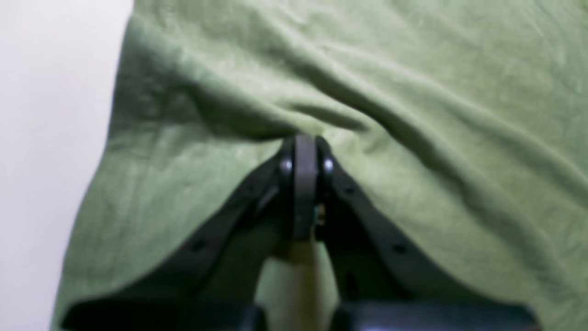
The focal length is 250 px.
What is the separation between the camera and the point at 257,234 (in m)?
0.081

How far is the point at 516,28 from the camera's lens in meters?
0.155

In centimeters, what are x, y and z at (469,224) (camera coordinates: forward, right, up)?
(14.2, 9.7, -3.2)

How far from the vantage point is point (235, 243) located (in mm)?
69

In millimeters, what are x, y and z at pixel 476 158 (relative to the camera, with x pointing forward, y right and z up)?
(149, 106, 6)

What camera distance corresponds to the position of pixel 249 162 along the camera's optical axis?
11.9 centimetres

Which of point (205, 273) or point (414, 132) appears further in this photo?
point (414, 132)

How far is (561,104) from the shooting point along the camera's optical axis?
159 millimetres

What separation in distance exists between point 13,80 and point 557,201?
28.1 cm

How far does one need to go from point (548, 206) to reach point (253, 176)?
183 millimetres

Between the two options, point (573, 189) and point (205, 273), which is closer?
point (205, 273)

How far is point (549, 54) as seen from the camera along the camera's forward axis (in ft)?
0.523

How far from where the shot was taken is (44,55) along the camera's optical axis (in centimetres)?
9.5

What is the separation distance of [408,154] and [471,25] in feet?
0.290

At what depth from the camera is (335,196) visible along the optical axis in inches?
3.45

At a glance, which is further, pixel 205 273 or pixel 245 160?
pixel 245 160

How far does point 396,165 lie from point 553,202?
0.355ft

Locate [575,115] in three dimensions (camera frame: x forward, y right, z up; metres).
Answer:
(0.159, 0.181, 0.034)

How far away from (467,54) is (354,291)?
15.7cm

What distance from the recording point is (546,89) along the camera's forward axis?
0.159m

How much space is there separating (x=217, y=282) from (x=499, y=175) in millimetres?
170
